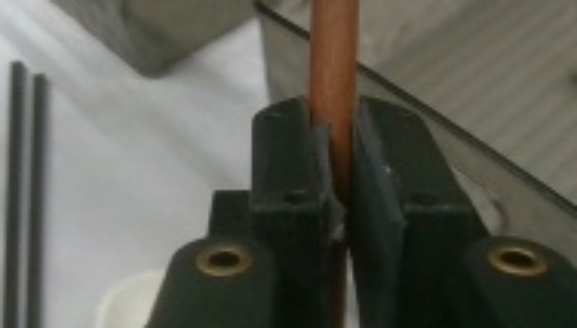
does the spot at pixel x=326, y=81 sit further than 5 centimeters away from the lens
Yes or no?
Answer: yes
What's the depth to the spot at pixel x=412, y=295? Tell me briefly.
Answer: About 7.6 centimeters from the camera.
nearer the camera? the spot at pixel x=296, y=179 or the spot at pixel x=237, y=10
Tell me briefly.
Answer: The spot at pixel x=296, y=179.
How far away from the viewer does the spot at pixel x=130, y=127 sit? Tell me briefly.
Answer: The camera is 31.0 centimeters from the spot at pixel x=130, y=127.
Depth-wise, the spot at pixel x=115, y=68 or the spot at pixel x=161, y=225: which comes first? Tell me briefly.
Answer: Should be the spot at pixel x=161, y=225.
